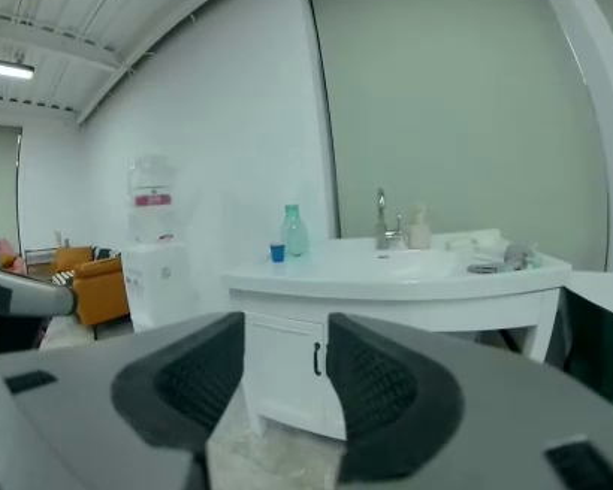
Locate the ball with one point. I don't see a ball.
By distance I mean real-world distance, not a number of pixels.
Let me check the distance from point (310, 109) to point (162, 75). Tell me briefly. I'd say 169.2 cm.
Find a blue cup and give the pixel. (274, 254)
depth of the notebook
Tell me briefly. This photo doesn't show any notebook.
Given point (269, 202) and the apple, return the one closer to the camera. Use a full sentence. I can't answer that: there isn't an apple in the photo.
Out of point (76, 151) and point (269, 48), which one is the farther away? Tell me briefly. Point (76, 151) is deeper.
